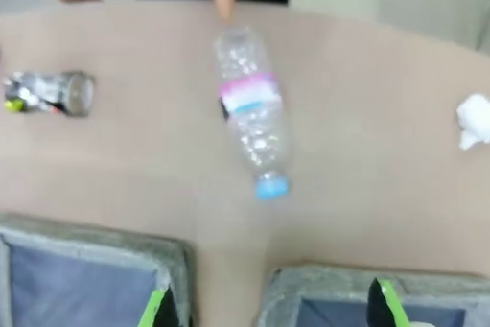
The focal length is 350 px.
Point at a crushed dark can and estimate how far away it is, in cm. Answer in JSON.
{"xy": [65, 93], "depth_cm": 32.2}
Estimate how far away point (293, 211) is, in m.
0.36
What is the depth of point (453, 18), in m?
1.20
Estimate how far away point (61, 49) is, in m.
0.37
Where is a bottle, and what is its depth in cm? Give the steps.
Location: (250, 98)
Opposite edges: (227, 120), (281, 104)
Size in pixels = sqrt((281 - 227)^2 + (120 - 104)^2) = 56 px
True size: about 5.3 cm
Depth = focal length * true size / size in pixels = 350 * 5.3 / 56 = 33.1 cm
